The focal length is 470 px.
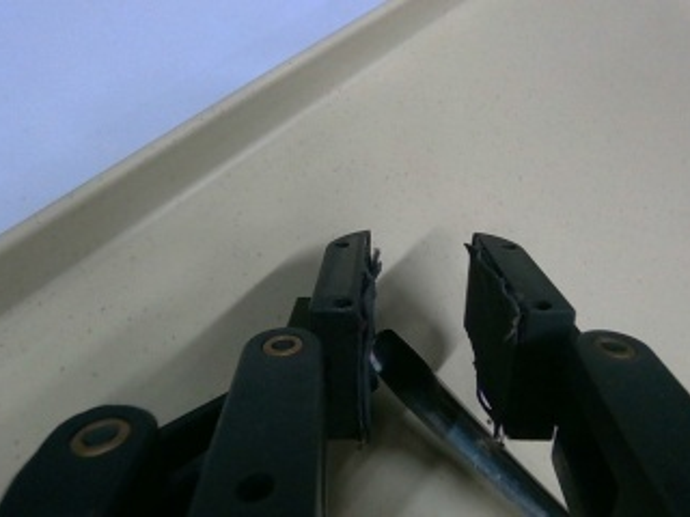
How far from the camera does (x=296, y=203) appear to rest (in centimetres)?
11.8

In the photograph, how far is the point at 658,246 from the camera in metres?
0.140

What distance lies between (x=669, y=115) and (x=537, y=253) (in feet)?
0.296

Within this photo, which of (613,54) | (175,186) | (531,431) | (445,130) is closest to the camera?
(531,431)

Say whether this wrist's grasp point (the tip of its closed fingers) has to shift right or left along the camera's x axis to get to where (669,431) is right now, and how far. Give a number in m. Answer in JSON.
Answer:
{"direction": "right", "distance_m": 0.020}

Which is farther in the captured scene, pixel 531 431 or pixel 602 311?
pixel 602 311

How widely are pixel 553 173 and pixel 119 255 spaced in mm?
122

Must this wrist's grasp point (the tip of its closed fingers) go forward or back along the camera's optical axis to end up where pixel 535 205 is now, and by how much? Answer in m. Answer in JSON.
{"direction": "forward", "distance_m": 0.022}

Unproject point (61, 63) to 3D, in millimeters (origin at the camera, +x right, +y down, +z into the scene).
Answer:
(-70, -48, 120)

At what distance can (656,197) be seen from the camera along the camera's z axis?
0.147 meters

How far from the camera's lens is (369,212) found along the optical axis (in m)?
0.122

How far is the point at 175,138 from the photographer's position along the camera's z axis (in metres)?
0.108

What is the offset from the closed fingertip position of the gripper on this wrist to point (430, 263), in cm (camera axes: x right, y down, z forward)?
(0.5, -0.6, 0.8)

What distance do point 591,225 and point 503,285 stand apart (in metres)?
0.078

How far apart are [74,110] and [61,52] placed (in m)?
0.018

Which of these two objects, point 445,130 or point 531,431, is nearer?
point 531,431

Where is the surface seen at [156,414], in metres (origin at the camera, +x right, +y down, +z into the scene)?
(-0.037, 0.031, 0.095)

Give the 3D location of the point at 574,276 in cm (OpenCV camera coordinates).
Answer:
(6.5, 0.5, 12.9)

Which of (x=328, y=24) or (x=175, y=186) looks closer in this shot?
(x=175, y=186)

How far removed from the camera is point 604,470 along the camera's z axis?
0.196 feet

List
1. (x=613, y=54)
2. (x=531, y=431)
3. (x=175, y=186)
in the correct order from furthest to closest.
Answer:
(x=613, y=54) > (x=175, y=186) > (x=531, y=431)

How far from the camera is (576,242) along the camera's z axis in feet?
0.437

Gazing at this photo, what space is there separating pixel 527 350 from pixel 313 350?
33 mm

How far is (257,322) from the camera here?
4.16 inches

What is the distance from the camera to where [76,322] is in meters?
0.098

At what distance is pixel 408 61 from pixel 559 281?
3.15 inches

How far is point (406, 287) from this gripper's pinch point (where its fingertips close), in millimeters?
4
